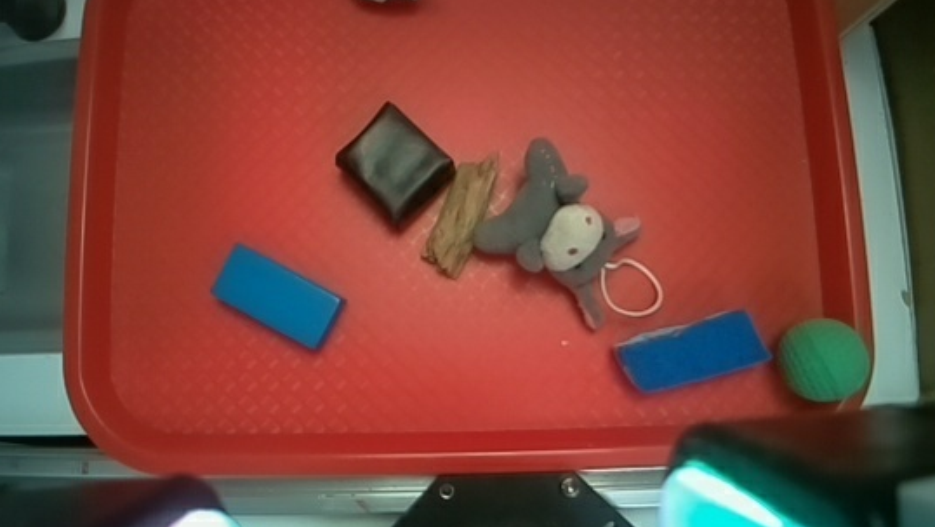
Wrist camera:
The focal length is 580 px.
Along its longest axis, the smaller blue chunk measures 7 cm.
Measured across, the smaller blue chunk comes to 3 cm.
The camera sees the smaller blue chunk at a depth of 27 cm.
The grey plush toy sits 27 cm from the camera.
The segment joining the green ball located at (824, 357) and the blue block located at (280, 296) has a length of 26 cm.
